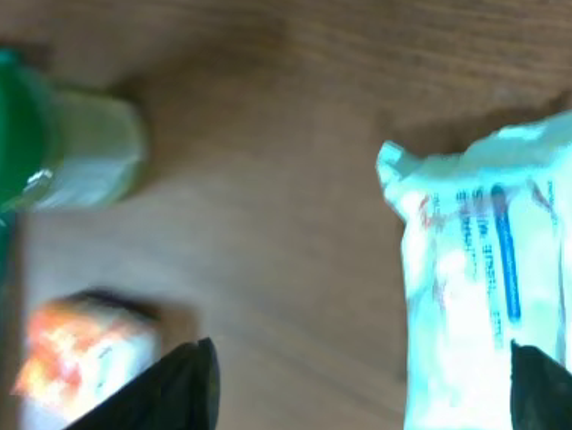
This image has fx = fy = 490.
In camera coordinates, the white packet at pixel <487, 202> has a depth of 7.0 inches.
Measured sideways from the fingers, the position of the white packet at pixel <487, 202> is 1.9 inches to the right.
